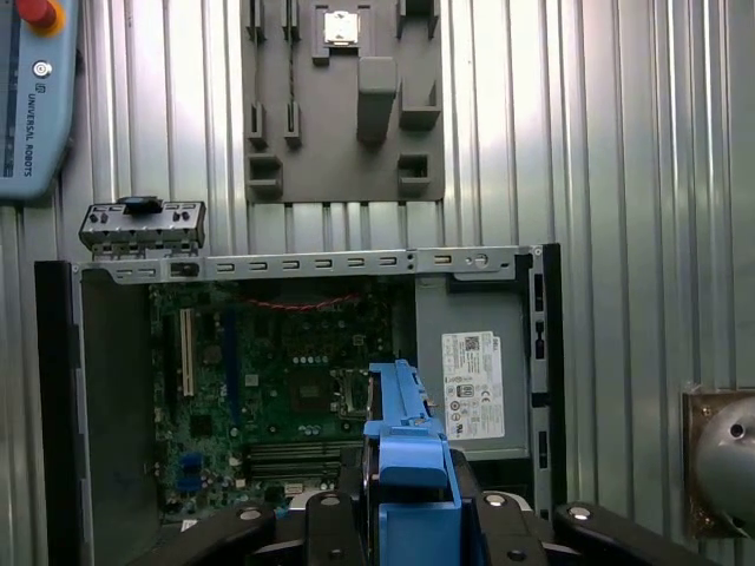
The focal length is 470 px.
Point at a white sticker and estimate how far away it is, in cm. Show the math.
Position in the image: (473, 366)
Edges: (471, 333), (475, 438)
Apparent size = √((475 − 471)² + (438 − 333)²) = 105 px
Actual size ≈ 7.6 cm
Distance = focal length × actual size / apparent size = 470 × 7.6 / 105 = 34.0 cm
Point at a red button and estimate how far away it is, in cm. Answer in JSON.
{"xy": [43, 18], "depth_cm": 43.2}
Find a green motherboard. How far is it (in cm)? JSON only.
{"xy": [263, 376], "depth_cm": 47.1}
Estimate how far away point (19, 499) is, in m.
0.48
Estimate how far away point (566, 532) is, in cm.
10.3
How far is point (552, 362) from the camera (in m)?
0.33
